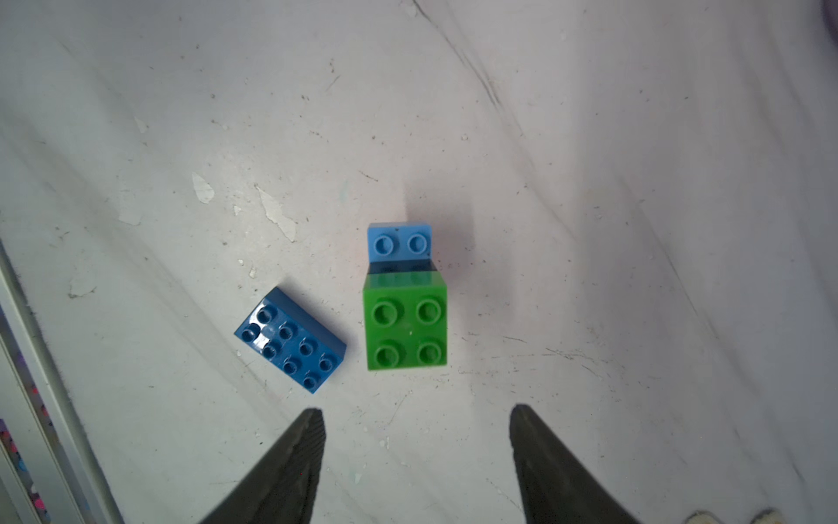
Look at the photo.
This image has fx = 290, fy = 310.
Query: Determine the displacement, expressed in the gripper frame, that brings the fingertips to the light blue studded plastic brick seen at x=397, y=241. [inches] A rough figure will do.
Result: 0 inches left, then 1 inch up, then 3 inches forward
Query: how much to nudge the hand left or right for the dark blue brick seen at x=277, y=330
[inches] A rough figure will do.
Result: 3 inches left
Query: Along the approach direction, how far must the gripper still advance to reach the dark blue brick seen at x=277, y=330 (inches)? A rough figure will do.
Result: 3 inches
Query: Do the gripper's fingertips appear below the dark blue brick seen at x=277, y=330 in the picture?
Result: yes
